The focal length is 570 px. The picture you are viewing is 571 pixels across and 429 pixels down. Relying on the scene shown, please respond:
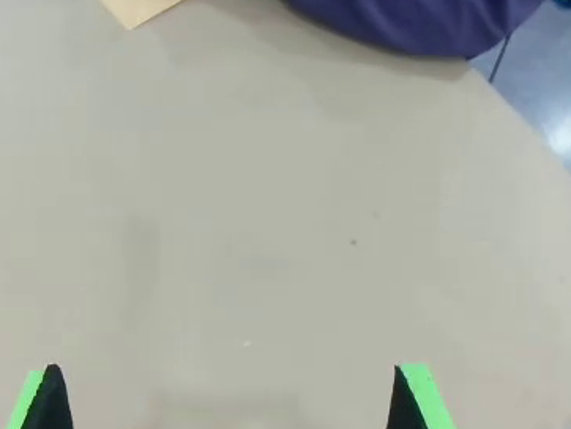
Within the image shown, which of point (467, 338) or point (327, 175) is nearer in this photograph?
point (467, 338)

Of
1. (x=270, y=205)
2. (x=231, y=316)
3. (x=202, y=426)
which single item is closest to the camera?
(x=202, y=426)

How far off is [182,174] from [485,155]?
0.953ft

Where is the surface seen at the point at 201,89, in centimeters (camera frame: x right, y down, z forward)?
(-7.8, -11.8, 52.7)

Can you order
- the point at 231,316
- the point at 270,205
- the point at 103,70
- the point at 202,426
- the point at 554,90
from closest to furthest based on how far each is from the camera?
the point at 202,426, the point at 231,316, the point at 270,205, the point at 103,70, the point at 554,90

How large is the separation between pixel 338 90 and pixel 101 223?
25.4cm

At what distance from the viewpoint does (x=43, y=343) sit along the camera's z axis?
1.403 ft

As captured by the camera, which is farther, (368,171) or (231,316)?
(368,171)

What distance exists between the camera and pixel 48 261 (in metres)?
0.452

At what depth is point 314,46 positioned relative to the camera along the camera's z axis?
55.9 cm

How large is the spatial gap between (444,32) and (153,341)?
391 mm

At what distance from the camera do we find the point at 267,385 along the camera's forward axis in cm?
43.9

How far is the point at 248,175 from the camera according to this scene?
501mm

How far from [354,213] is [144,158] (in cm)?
19.1

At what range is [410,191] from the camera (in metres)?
0.514

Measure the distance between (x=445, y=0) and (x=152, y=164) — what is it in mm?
315

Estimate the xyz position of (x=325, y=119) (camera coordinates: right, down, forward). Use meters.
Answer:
(0.038, -0.089, 0.530)

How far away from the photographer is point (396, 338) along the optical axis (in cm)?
46.4

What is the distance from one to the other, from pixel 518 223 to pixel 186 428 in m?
0.350

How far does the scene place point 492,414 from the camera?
1.475ft

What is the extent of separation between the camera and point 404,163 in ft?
1.718

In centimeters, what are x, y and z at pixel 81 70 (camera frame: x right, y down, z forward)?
(-19.7, -14.2, 52.1)

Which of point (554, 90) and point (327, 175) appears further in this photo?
point (554, 90)
